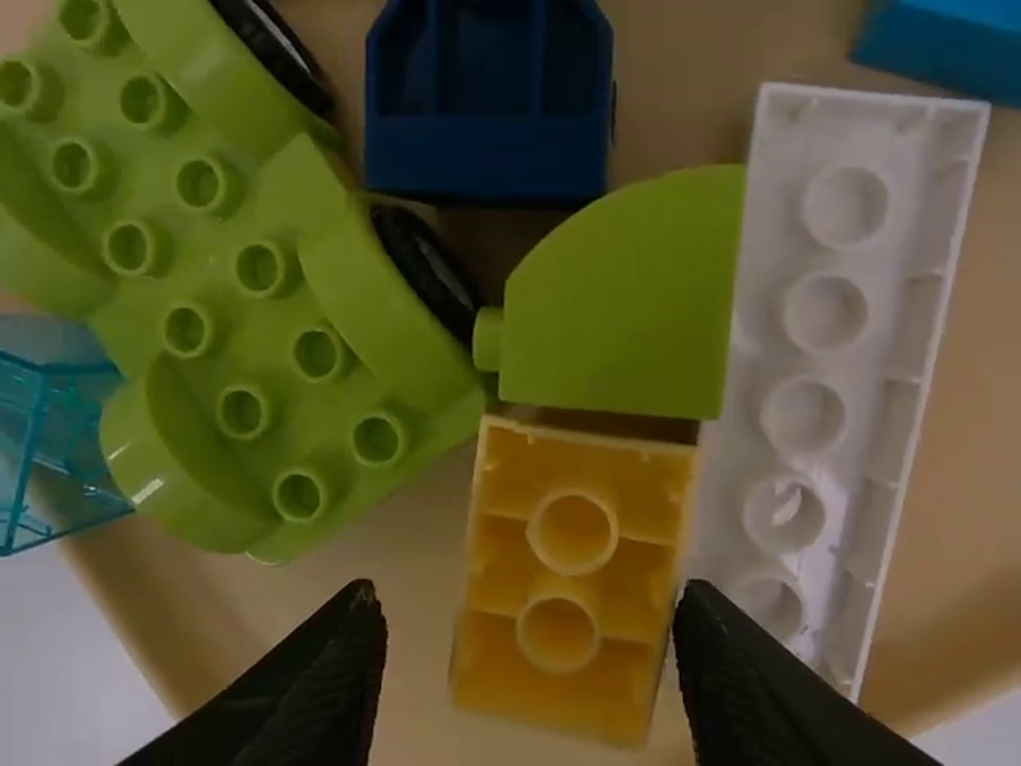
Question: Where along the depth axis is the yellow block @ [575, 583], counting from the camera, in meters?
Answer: approx. 0.081 m

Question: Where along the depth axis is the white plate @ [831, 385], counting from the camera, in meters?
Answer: approx. 0.098 m

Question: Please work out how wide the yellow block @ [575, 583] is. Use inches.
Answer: approx. 1.1 in

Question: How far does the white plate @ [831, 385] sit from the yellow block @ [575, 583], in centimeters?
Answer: approx. 5.2 cm

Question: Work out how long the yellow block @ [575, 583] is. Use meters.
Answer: approx. 0.039 m

